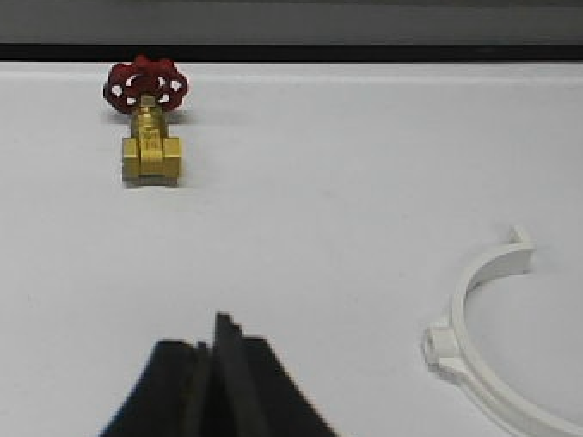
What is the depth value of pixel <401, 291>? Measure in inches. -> Approximately 18.2 inches.
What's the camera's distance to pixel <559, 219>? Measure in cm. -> Pixel <559, 219> sits about 51.7 centimeters away.
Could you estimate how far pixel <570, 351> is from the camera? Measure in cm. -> Depth: 45.0 centimeters.
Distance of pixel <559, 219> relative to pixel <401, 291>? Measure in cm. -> Just about 11.9 centimeters.
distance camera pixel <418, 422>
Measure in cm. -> Close to 40.5 centimeters.
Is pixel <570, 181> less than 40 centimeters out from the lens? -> No
